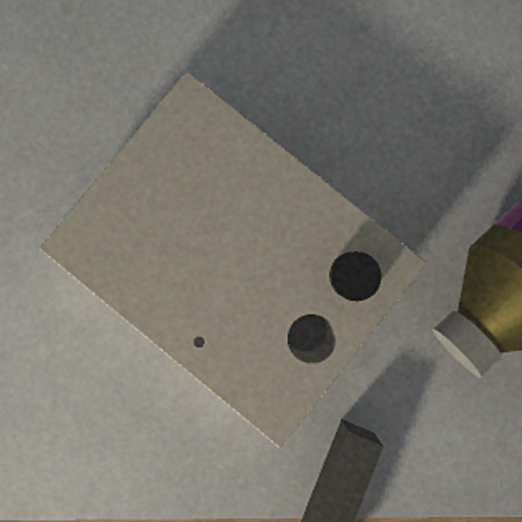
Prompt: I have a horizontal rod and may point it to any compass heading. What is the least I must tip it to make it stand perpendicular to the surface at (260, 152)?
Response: 90°.

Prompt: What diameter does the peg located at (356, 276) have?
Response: 0.023 metres.

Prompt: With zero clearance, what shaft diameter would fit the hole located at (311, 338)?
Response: 0.023 metres.

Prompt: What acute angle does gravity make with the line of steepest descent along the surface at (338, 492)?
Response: 90°.

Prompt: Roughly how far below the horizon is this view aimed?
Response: 89°.

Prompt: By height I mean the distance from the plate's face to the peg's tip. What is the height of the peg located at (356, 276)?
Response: 0.008 metres.

